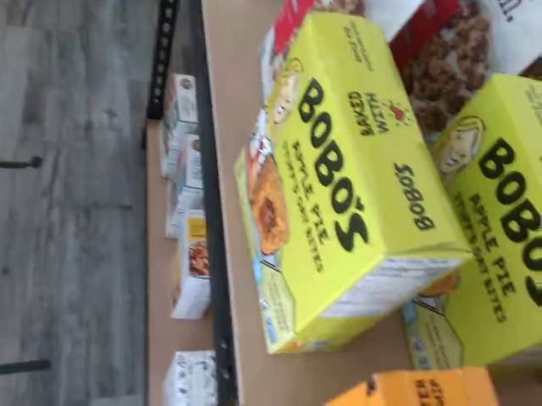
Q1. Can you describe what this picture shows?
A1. It looks down on a shelf holding yellow-green Bobo's apple pie oat bite boxes and other food packages, with more boxes on a lower shelf and a grey wood-look floor to the left.

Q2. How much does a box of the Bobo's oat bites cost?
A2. I can't tell the price from this photo.

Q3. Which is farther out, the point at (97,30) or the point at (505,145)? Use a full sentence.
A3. Of the point at (97,30) and the point at (505,145), the more remote from the camera is the point at (97,30).

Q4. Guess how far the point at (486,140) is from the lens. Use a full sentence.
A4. The z-distance from the camera to the point at (486,140) is 30.9 centimetres.

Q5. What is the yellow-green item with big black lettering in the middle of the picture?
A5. It's a box of Bobo's apple pie stuff'd oat bites.

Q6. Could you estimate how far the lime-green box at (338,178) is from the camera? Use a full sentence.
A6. As far as I can tell, the lime-green box at (338,178) is 25.1 centimetres from the camera.

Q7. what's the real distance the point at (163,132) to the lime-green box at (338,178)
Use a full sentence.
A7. The 3D distance between the point at (163,132) and the lime-green box at (338,178) comes to 92.8 centimetres.

